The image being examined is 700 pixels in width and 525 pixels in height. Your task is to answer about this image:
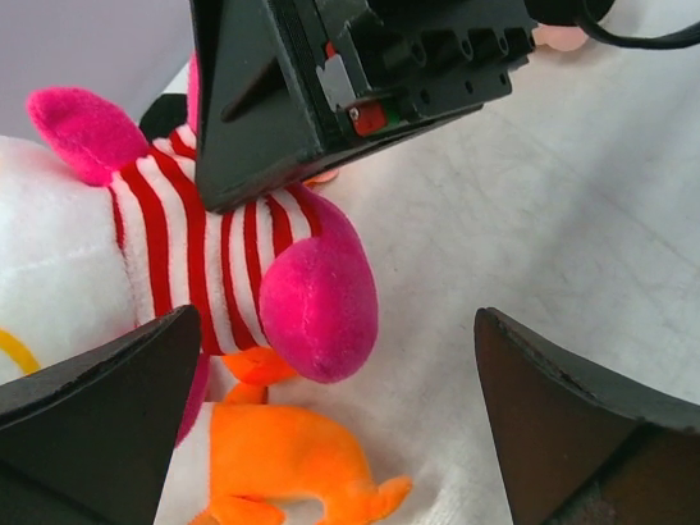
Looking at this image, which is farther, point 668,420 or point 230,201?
point 230,201

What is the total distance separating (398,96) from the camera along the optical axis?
0.327ft

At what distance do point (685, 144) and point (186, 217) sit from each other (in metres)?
0.33

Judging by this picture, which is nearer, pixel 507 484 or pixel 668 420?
pixel 668 420

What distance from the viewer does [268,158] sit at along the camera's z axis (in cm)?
13.7

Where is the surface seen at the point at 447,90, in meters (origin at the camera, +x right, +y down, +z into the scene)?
(0.021, -0.037, 0.109)

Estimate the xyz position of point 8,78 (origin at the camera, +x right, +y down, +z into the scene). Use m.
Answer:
(-0.359, -0.193, 0.525)

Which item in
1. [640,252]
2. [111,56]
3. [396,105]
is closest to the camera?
[396,105]

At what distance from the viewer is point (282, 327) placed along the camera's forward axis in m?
0.14

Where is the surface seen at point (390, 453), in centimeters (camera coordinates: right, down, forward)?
(2.6, 12.2, 32.0)

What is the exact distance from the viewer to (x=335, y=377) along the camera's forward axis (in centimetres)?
14.2

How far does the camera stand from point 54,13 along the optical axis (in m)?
0.53

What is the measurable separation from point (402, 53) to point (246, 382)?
0.942 feet

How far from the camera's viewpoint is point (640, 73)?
0.36 metres

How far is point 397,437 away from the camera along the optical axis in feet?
1.06

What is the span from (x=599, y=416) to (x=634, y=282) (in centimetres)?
27.0

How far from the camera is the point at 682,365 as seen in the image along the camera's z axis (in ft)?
0.91

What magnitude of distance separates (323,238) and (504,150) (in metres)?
0.27

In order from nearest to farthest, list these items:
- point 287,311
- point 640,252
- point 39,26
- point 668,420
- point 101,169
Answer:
1. point 668,420
2. point 287,311
3. point 101,169
4. point 640,252
5. point 39,26

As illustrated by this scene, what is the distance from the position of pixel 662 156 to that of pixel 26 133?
623 millimetres

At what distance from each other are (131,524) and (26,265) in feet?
0.27

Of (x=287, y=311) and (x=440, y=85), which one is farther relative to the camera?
(x=287, y=311)

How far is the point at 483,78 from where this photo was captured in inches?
4.81
